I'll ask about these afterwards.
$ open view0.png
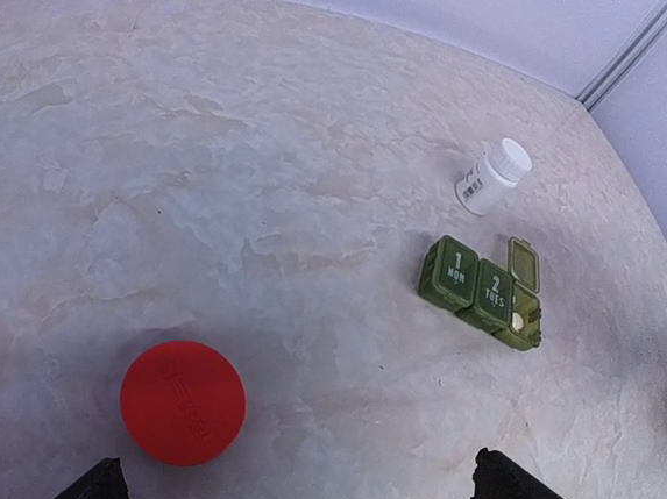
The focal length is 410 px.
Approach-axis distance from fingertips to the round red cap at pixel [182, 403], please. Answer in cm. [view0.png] 5.5
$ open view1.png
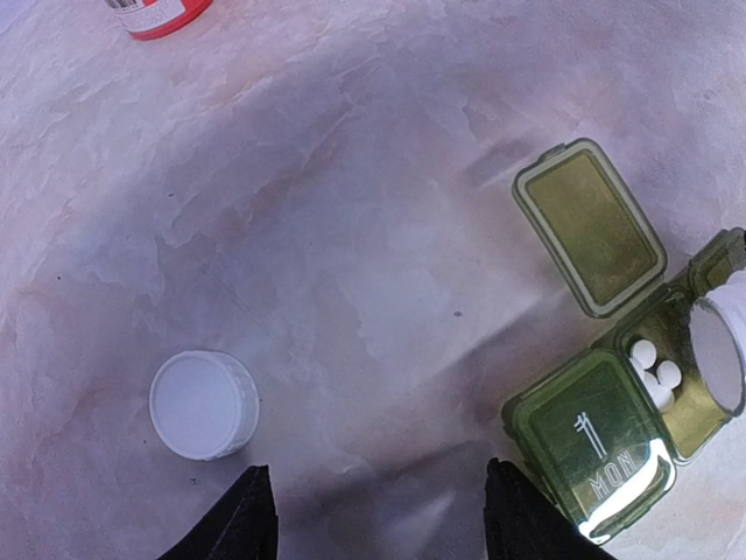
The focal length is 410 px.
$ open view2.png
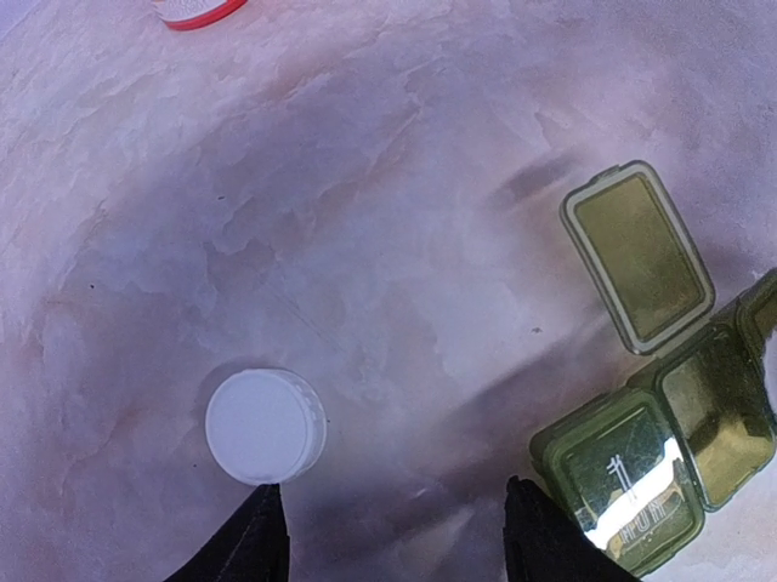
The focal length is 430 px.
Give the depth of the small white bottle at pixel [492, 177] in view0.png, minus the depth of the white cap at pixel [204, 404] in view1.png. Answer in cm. 16.5
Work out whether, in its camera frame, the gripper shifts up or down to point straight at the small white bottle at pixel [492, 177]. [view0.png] up
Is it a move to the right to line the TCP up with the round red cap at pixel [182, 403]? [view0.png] No
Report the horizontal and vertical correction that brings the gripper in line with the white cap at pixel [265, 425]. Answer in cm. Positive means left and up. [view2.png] (+3.3, +1.2)
